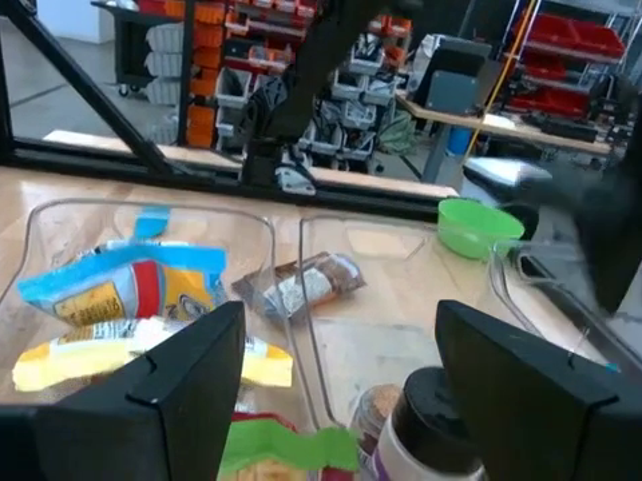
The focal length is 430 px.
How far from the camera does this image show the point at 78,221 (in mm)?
481

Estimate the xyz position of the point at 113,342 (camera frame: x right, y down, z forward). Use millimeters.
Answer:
(-92, 45, 186)

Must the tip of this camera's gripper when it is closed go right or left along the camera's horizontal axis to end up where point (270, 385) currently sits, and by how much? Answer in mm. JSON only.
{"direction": "left", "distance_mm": 28}

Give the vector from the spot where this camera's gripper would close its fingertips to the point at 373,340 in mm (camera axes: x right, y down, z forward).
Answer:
(44, 75, 299)

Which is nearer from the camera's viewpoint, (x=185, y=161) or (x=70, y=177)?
(x=70, y=177)

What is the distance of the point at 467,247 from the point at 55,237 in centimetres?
50.3

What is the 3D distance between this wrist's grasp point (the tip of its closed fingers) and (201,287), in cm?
16.1

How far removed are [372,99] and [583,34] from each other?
3.401 m

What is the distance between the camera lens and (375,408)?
10.16 inches

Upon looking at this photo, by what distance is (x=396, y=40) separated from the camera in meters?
2.063

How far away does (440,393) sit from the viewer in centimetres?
20.0

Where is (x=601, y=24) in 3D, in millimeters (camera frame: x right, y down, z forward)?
(2775, -2147, 4411)

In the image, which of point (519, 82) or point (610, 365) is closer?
point (610, 365)

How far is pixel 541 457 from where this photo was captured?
6.9 centimetres

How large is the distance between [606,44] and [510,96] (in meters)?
2.412

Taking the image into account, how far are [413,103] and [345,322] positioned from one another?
6.678 ft

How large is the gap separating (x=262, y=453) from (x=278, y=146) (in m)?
0.508

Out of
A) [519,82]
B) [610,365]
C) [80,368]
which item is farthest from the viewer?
[519,82]

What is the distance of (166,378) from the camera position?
2.49 inches

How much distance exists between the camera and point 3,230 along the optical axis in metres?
0.434

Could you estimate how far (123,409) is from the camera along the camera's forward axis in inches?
2.13

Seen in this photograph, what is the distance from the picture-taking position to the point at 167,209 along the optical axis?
549mm

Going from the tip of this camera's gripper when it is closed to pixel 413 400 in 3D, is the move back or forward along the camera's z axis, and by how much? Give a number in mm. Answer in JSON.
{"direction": "forward", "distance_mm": 84}

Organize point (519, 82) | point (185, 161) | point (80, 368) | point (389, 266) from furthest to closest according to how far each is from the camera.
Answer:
1. point (519, 82)
2. point (185, 161)
3. point (389, 266)
4. point (80, 368)

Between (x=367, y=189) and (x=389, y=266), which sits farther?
(x=367, y=189)

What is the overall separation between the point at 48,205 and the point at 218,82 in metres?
1.879

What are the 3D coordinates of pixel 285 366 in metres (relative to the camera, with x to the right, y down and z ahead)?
(-0.018, 0.061, 0.209)
